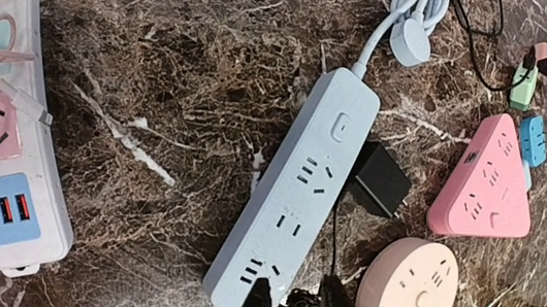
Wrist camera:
Would the black adapter be right of centre in a horizontally flipped copy of this image?
=> no
If you pull the black adapter toward the centre of the photo, on which side of it are you, left or right?
=> left
